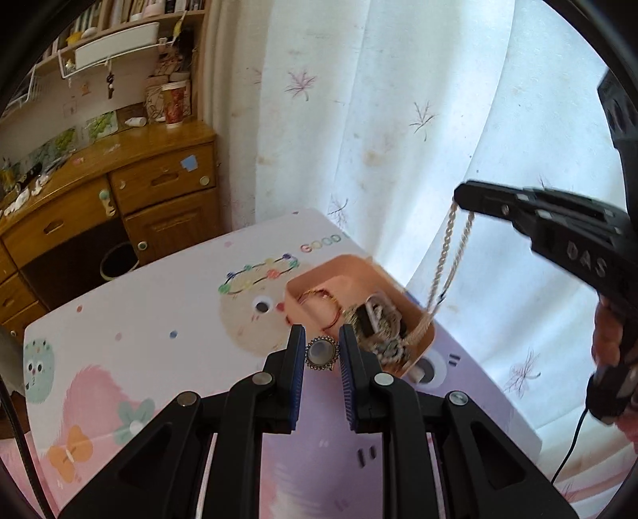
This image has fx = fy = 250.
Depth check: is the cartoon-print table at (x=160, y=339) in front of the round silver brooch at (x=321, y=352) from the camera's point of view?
No

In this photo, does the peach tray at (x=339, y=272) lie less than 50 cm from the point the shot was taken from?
Yes

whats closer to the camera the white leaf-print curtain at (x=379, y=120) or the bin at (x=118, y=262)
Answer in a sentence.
I'd say the white leaf-print curtain.

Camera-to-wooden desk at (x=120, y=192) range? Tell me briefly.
Close to 51.0 cm.

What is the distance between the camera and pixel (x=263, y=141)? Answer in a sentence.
The camera is 40.0 cm from pixel (x=263, y=141).

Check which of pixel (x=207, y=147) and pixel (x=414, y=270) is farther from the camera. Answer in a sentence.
That would be pixel (x=207, y=147).

